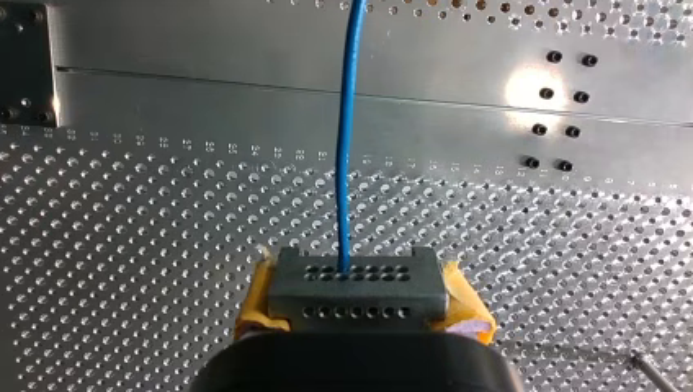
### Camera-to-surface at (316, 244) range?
approximately 46.5 centimetres

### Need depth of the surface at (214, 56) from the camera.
approximately 41.2 centimetres

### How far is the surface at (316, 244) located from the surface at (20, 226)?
approximately 27.4 centimetres

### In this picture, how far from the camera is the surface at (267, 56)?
approximately 41.3 centimetres

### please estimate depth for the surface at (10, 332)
approximately 49.1 centimetres

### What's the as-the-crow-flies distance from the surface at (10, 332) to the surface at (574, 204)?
approximately 56.0 centimetres

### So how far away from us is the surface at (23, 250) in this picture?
approximately 46.4 centimetres

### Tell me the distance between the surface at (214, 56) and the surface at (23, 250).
approximately 26.1 centimetres

